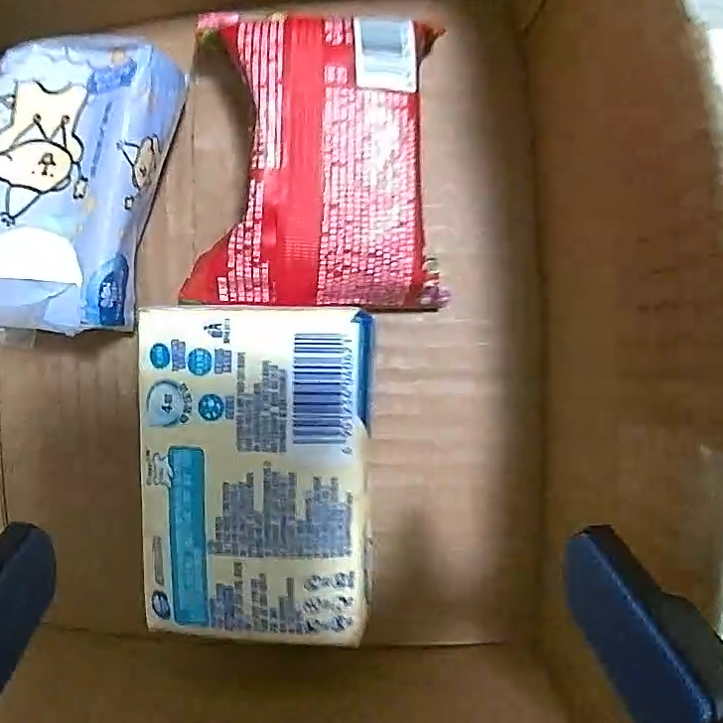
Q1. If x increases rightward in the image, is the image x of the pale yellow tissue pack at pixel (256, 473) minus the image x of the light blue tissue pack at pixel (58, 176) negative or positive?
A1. Positive.

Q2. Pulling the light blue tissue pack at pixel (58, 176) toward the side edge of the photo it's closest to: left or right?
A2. Left.

